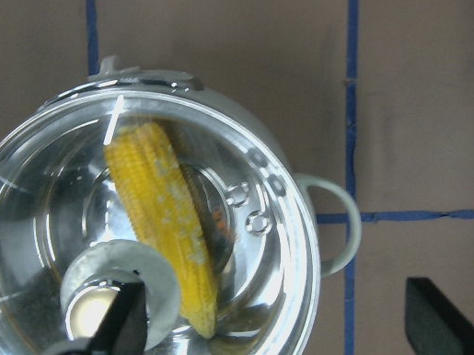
<question>Is the arm lined up on the corn, give or take 4 centimeters?
A) No
B) Yes</question>
<answer>A) No</answer>
<question>I need to know whether the lid is less than 10 centimeters from the hand's fingertips.
A) No
B) Yes</question>
<answer>A) No</answer>
